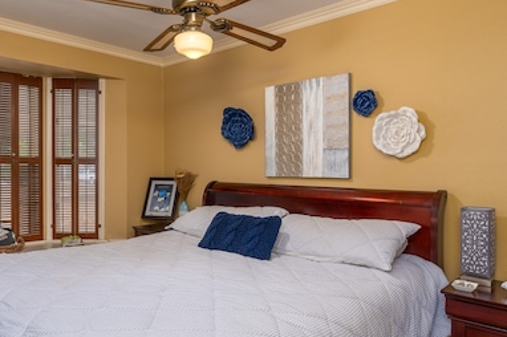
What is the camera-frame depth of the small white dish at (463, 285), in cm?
210.9
